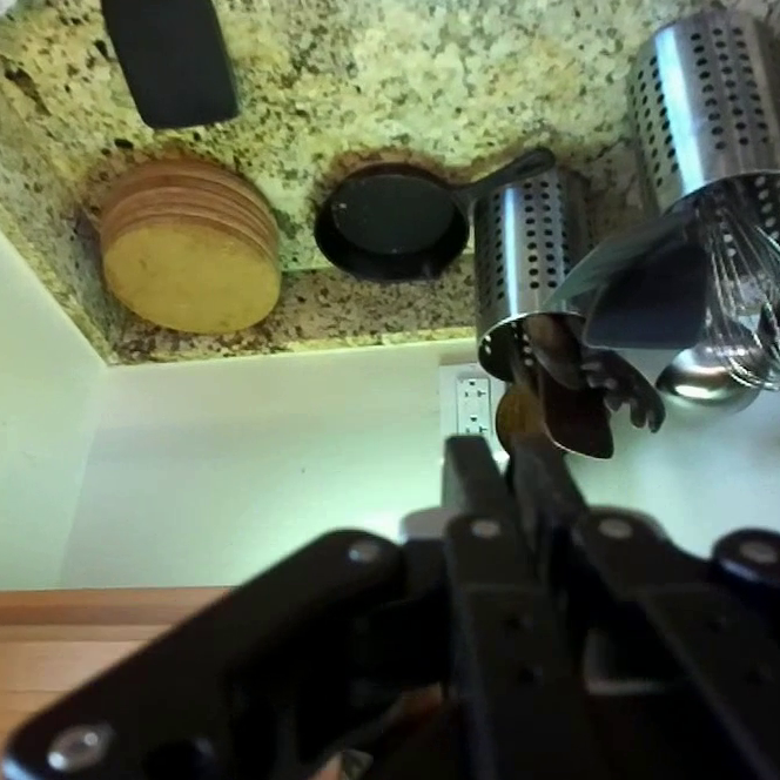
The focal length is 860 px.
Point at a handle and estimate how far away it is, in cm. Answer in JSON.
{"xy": [536, 160], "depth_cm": 80.1}
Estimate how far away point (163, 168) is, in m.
0.834
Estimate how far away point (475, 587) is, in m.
0.107
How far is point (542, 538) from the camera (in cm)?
14.3
